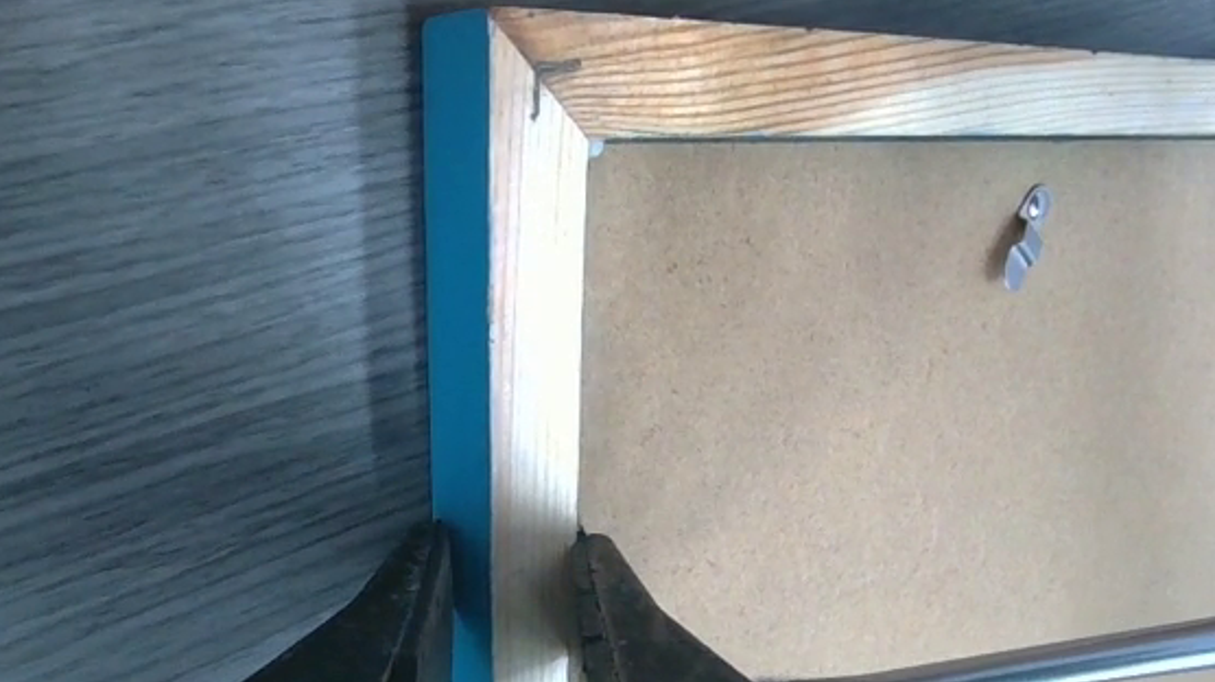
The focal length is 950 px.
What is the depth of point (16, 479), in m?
0.118
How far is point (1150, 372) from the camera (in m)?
0.228
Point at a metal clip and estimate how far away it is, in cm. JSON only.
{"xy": [1039, 204], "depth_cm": 19.1}
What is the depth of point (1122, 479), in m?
0.235
